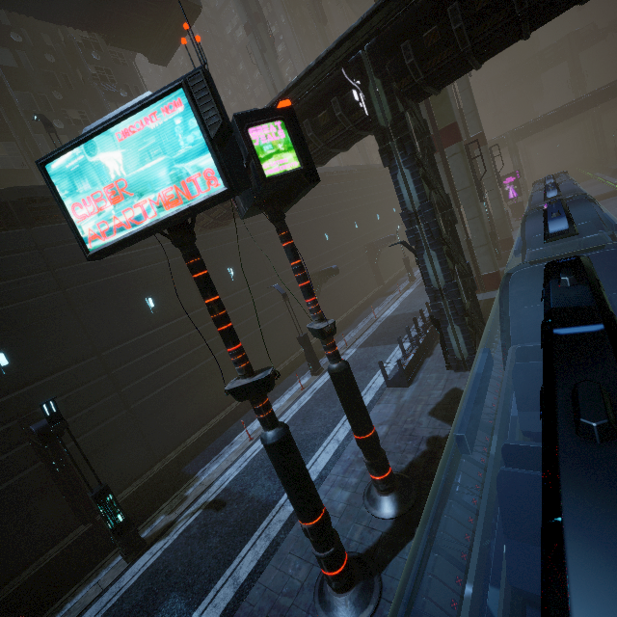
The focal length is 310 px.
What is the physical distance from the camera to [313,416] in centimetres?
1345

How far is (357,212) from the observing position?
3416 centimetres

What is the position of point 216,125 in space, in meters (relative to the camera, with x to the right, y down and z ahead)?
(-1.20, -2.38, 4.01)

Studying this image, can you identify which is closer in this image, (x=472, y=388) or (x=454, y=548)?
(x=472, y=388)

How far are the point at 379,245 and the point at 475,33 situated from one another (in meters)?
24.5

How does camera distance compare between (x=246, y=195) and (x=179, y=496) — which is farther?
(x=179, y=496)

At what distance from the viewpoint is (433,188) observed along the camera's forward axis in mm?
11695

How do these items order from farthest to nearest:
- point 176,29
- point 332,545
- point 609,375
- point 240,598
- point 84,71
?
point 84,71 > point 176,29 > point 240,598 > point 332,545 > point 609,375

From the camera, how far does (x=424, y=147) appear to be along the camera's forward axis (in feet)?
39.8

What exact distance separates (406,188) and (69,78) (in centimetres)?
3119

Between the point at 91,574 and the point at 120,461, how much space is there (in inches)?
191

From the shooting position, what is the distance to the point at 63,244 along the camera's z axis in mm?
13844

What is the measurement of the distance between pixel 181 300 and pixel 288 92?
11.7 metres

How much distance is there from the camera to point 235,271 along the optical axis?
67.8ft

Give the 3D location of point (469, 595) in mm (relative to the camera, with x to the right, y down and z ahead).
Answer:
(1382, 2455, 2641)

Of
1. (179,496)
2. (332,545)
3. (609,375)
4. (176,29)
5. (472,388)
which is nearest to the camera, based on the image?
(609,375)

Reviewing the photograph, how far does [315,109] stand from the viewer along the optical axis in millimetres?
11352

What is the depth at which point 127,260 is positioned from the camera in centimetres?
1555

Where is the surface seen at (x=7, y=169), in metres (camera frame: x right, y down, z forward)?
(-21.01, -9.72, 21.52)

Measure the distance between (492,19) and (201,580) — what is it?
16.4 meters

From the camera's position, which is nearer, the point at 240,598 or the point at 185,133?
the point at 185,133

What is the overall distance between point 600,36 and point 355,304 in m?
97.3

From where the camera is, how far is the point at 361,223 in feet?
114
